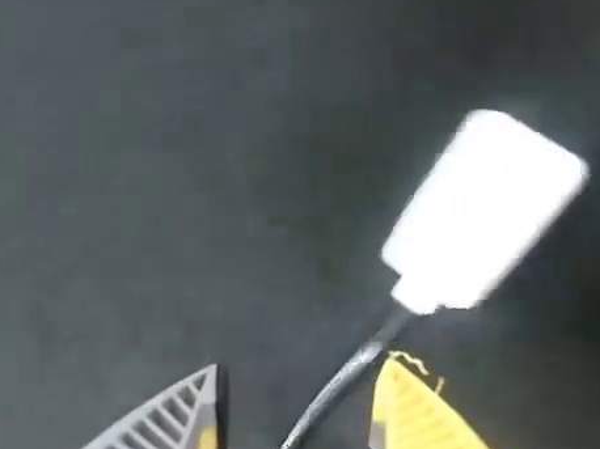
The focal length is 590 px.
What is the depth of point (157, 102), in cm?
24.9
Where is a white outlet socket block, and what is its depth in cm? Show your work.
Location: (486, 202)
Edges: (416, 313), (537, 132)
Size in the image = √((537 - 416)² + (313 - 132)²) = 218 px
True size ≈ 6.5 cm
Distance = focal length · true size / size in the image = 590 · 6.5 / 218 = 17.6 cm
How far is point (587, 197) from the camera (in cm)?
17.5
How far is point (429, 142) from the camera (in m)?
0.197
